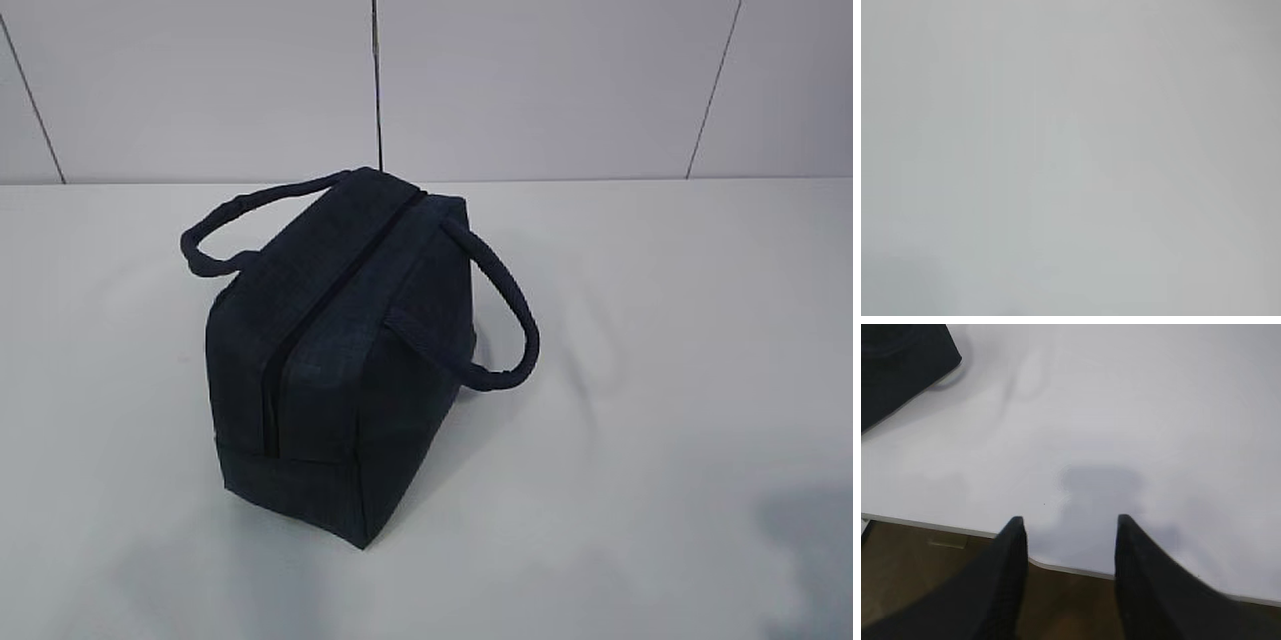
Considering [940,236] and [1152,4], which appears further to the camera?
[1152,4]

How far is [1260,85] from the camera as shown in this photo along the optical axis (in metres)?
0.482

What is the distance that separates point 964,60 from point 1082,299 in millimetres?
216

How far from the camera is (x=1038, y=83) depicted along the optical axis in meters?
0.515

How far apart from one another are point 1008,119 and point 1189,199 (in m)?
0.133

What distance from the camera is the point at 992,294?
40.7 cm

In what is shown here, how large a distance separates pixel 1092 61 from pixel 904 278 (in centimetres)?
19.3

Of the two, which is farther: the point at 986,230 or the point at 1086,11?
the point at 1086,11

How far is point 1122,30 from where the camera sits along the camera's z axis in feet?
1.769

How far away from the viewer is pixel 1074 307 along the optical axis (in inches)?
15.49

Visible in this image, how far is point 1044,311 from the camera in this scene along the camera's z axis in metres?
0.394

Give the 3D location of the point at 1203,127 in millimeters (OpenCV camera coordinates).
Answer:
(81, -19, 465)

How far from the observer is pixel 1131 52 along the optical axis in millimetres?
521

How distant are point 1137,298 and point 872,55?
27.8cm

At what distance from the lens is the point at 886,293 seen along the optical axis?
41.9cm

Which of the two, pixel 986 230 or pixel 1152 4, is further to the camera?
pixel 1152 4

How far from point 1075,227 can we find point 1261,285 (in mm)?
108

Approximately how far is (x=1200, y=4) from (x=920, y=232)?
253mm

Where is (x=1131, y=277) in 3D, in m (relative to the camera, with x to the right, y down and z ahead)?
(0.032, 0.063, 0.400)

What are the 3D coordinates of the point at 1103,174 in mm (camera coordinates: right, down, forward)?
(19, 10, 451)

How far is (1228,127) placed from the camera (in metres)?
0.462
